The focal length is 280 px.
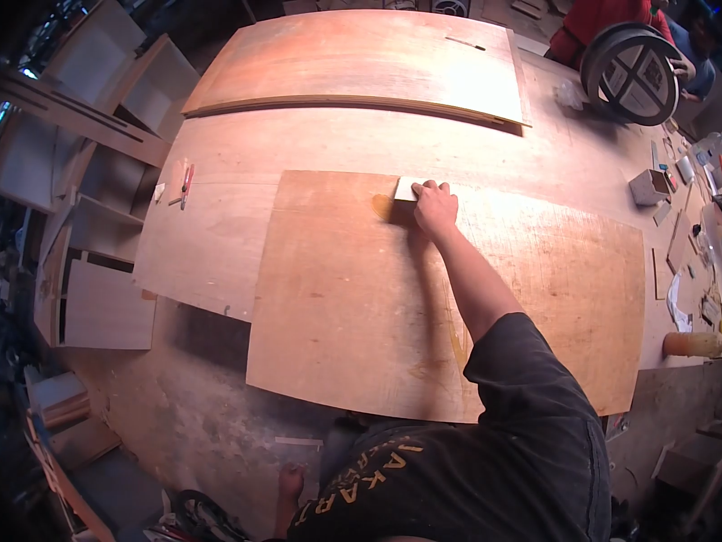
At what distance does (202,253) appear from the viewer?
756mm

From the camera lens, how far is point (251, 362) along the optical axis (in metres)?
0.668

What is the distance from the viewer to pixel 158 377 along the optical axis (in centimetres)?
155.5

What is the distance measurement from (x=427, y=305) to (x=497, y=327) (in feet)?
0.960

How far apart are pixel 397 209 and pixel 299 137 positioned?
0.394 metres

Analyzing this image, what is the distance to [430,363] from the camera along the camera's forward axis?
0.619 m

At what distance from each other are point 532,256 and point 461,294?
1.089 feet

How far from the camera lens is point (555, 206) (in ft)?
2.060

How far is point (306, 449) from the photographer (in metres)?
1.372

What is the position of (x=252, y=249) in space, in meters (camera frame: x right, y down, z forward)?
(-0.302, -0.059, 0.732)

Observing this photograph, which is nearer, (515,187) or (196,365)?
(515,187)

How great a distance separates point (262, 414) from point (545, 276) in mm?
1613

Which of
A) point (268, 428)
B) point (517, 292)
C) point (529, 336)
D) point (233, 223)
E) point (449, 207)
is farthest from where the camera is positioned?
point (268, 428)

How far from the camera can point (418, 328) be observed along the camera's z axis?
0.632 metres

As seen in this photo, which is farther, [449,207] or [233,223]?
[233,223]

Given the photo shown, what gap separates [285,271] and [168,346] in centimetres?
157.2

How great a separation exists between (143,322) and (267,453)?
1304 millimetres

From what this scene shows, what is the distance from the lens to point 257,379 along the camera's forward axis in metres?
0.659

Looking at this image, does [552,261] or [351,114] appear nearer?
[552,261]

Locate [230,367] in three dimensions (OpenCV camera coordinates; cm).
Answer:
(-81.9, 59.5, 152.6)

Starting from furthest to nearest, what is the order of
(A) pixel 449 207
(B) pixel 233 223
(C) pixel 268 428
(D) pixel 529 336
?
(C) pixel 268 428
(B) pixel 233 223
(A) pixel 449 207
(D) pixel 529 336

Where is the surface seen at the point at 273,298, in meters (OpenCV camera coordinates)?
(-0.226, 0.070, 0.690)

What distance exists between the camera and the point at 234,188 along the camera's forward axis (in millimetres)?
785
